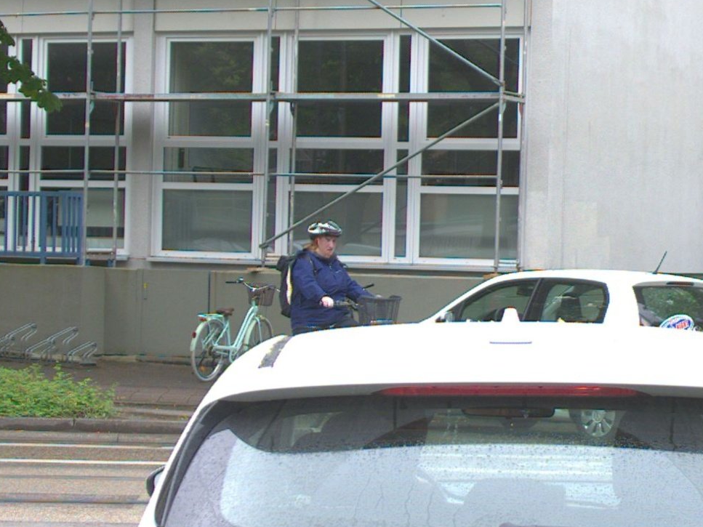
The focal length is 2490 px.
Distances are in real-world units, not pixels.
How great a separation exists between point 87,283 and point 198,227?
2172mm

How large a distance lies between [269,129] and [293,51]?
4223 mm

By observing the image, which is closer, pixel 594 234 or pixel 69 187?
pixel 594 234

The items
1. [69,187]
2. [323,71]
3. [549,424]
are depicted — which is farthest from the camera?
[323,71]

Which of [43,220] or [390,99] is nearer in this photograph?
[390,99]

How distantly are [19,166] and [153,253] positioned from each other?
6.31m

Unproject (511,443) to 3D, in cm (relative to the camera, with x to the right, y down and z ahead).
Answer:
(29, 32, 447)

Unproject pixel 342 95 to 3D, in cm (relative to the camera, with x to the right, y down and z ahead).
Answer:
(-12, -203, 3040)

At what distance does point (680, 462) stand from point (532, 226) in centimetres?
2603

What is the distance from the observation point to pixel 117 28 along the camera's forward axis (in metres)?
32.6

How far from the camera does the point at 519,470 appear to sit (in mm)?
4418

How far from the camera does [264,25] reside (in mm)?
31764

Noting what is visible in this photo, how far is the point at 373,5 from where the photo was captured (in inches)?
1225

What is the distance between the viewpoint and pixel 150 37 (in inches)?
1285

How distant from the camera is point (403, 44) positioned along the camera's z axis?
1216 inches

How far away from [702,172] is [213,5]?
290 inches

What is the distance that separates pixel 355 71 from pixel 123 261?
5.97m

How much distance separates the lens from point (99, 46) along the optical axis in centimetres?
3589

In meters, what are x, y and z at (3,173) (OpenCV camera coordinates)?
(-5.29, -1.35, 38.08)

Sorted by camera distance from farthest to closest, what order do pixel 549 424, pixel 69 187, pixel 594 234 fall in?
pixel 69 187
pixel 594 234
pixel 549 424

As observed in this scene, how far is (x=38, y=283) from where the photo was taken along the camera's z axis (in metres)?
31.3

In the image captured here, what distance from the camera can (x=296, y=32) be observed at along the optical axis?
1243 inches
